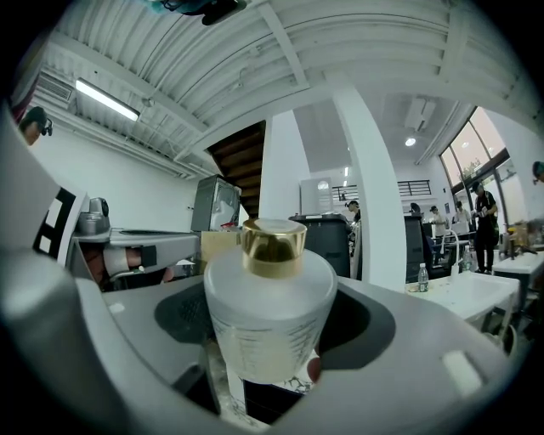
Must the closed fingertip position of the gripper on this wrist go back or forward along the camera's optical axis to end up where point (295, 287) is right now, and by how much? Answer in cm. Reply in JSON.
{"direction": "back", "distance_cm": 5.1}

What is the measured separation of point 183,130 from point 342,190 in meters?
5.429

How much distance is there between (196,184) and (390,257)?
4.028 m

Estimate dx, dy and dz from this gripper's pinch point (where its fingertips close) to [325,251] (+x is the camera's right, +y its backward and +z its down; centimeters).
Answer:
(42.0, -84.9, 23.9)

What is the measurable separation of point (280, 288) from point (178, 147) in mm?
3247

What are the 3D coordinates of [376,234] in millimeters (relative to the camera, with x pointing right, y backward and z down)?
(545, -567, 101)

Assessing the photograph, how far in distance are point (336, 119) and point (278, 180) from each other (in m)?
4.249

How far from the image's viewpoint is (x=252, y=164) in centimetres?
225.8

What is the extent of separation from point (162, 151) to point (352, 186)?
6140 millimetres

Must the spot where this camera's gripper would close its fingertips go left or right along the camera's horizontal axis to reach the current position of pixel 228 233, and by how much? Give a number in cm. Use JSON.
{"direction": "left", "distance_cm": 35.8}

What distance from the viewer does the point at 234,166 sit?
241.6 centimetres

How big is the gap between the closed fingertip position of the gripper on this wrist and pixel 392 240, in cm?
75.4

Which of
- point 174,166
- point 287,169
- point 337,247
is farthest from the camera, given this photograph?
point 174,166

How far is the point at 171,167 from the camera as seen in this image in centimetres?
236.1

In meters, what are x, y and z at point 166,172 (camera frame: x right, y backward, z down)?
(-2.576, -2.553, -1.018)

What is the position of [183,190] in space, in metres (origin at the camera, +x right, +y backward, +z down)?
(-2.315, -2.958, -0.625)

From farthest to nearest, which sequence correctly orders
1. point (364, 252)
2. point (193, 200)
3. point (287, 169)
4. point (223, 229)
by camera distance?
point (193, 200) > point (287, 169) > point (223, 229) > point (364, 252)

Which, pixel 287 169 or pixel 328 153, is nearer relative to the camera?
pixel 287 169

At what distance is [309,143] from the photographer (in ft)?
15.686

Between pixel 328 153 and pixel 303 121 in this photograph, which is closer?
pixel 303 121

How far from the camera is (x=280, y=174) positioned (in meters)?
1.492

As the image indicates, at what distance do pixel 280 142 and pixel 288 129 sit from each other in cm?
62.5

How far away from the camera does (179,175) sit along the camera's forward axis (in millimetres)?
2782

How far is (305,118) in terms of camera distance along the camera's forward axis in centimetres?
387.8

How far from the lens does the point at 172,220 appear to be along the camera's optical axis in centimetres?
269.1

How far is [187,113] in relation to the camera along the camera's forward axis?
1436 mm

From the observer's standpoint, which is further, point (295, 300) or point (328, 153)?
point (328, 153)
